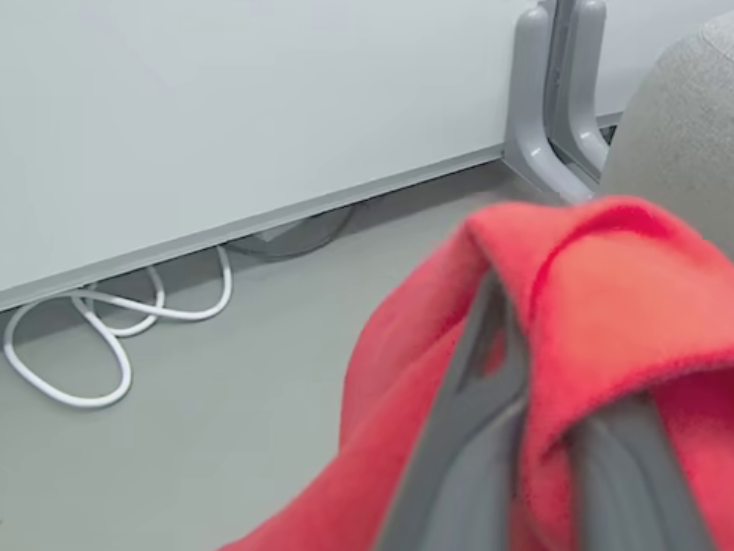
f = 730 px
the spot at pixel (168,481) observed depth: 63.3 centimeters
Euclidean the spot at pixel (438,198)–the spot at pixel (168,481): 42.4 centimeters
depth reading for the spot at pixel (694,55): 47.8 centimeters
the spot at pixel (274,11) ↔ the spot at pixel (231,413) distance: 34.0 centimeters
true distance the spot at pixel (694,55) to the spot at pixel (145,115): 43.3 centimeters
